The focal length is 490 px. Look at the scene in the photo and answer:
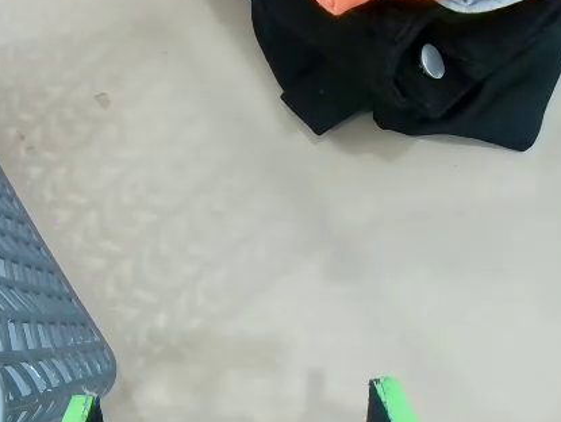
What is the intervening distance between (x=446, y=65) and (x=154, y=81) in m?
0.165

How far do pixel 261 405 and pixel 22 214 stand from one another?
0.564 ft

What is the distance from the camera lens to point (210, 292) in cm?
25.0

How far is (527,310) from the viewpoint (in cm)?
24.2

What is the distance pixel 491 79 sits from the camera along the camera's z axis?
0.243 m

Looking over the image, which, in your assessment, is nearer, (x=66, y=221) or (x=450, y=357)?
(x=450, y=357)

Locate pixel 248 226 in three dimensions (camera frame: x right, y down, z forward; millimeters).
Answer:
(-17, 8, 257)

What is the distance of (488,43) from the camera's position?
20.4 cm

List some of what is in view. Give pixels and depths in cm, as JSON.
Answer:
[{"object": "small white button", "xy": [431, 60], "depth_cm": 20.2}]

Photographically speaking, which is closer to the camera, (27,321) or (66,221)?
(27,321)

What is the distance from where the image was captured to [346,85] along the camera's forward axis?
0.234 metres

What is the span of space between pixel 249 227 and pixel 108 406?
0.124 meters

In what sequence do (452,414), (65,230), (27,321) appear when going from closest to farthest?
(27,321) → (452,414) → (65,230)

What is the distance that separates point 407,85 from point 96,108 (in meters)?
0.180

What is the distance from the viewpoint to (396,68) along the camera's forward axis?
199 millimetres

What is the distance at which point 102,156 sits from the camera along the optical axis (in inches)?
10.57

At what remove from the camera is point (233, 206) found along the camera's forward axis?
0.851 ft

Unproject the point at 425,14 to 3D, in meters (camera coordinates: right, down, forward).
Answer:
(0.059, -0.079, 0.180)
